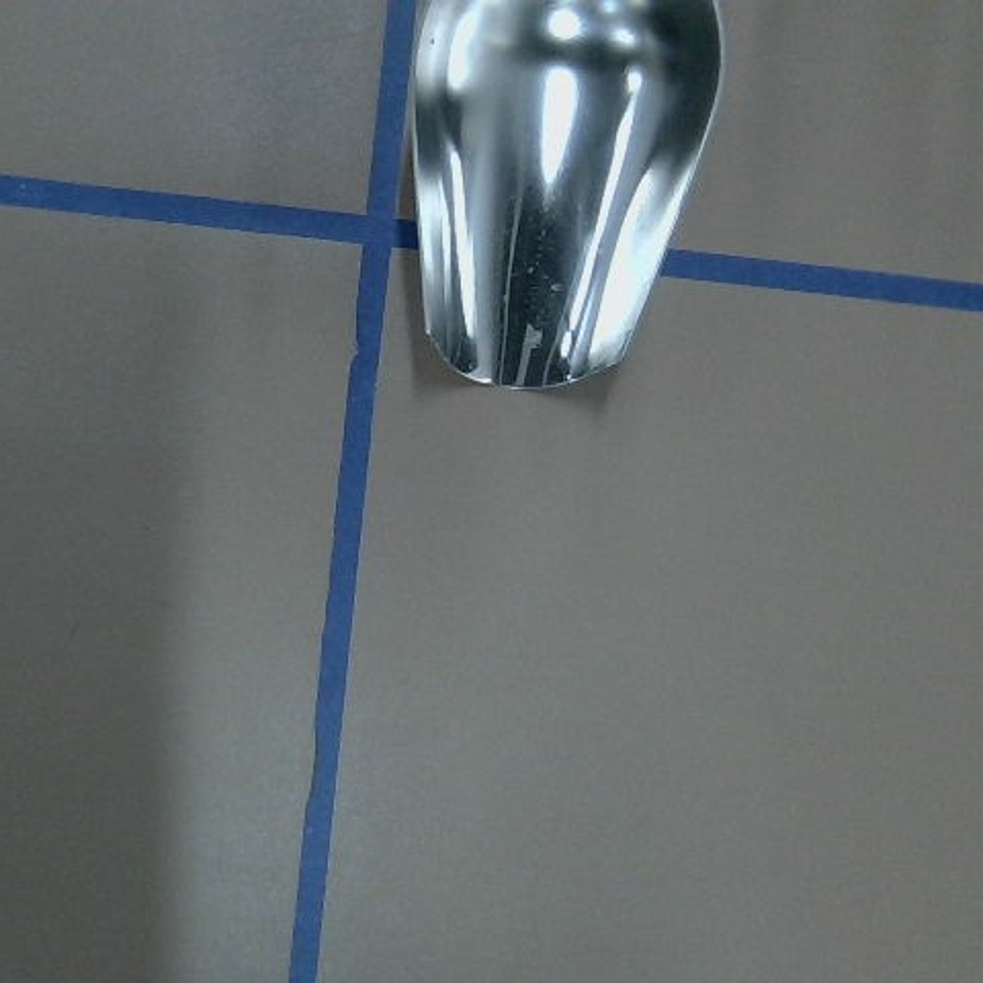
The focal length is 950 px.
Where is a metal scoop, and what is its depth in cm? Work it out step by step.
Pixel: (560, 111)
Edges: (418, 194), (685, 194)
Apparent span = 685 − 418 = 267 px
Real span ≈ 8.5 cm
Depth = focal length × real span ÷ apparent span = 950 × 8.5 ÷ 267 = 30.2 cm
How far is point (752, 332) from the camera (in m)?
0.338
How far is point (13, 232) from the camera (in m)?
0.325
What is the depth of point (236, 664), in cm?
33.6
